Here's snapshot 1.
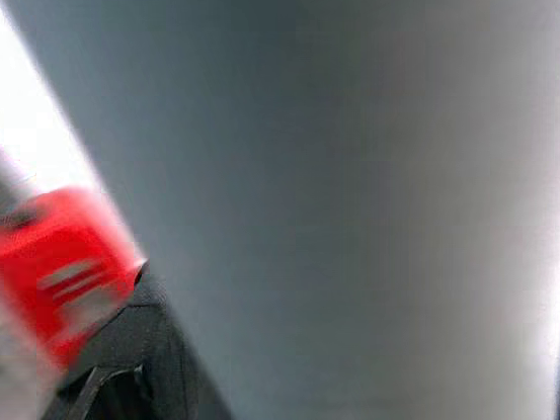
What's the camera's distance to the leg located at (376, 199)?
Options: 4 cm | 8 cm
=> 4 cm
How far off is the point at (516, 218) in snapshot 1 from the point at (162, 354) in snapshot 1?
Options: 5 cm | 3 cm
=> 5 cm
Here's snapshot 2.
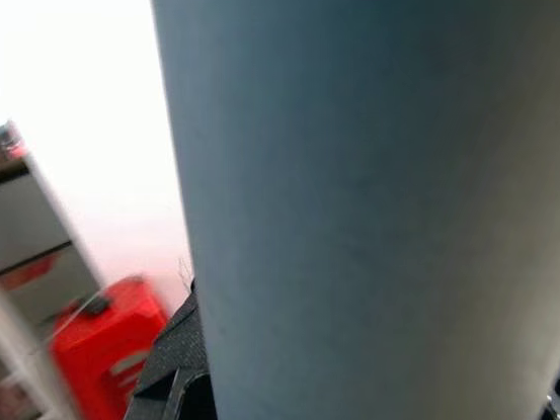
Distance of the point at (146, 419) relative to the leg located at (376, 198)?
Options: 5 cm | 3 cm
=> 5 cm
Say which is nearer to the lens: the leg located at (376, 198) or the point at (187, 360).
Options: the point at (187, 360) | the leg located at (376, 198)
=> the leg located at (376, 198)
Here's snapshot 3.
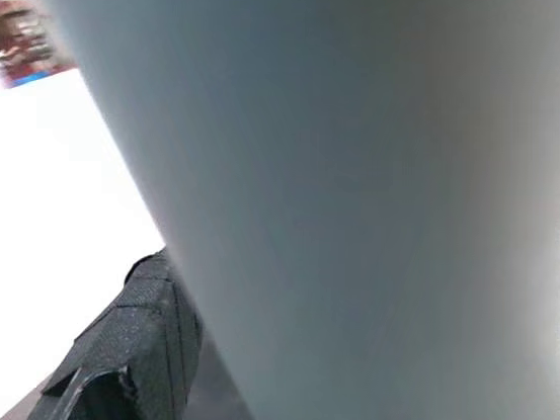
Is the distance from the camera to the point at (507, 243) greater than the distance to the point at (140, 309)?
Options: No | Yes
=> No
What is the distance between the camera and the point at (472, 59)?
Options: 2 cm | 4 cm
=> 4 cm
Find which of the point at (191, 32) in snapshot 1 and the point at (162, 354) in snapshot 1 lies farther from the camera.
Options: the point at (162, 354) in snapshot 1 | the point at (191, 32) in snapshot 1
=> the point at (162, 354) in snapshot 1
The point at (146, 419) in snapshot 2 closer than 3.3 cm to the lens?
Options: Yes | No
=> No
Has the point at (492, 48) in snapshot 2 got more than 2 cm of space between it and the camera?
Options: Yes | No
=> Yes
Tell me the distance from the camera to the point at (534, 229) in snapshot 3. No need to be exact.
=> 4 cm
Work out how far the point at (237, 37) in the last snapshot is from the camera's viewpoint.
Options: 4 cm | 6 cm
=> 4 cm
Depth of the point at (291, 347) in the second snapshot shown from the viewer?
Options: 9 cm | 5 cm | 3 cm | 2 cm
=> 5 cm
